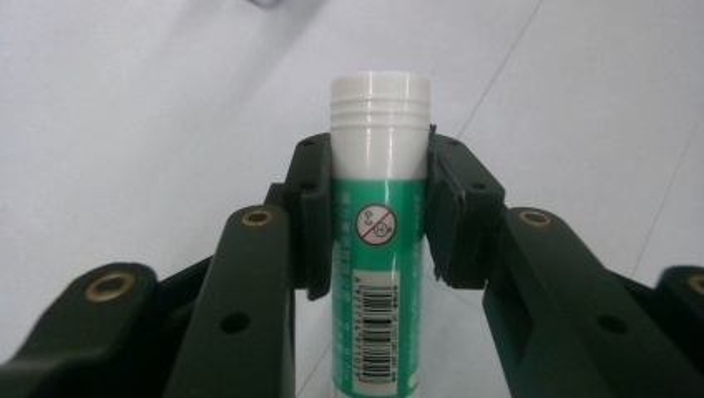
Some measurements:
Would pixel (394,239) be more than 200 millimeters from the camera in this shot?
no
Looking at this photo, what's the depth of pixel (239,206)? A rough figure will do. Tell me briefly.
Close to 169 millimeters.
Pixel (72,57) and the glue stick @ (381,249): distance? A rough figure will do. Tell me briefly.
226 millimeters or so.
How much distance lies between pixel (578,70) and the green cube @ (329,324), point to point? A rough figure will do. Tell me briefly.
I don't see any green cube in this image.
